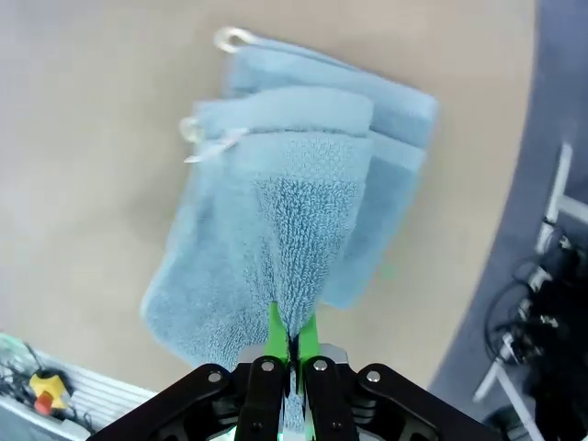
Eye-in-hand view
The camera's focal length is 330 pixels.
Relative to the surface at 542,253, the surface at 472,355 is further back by 7.8in.
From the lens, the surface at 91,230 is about 12.2in away.
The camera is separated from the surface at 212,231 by 8.8in.
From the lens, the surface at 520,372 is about 54.7in away.
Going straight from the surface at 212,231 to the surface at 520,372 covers 74.5in.
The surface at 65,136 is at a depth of 11.0in.
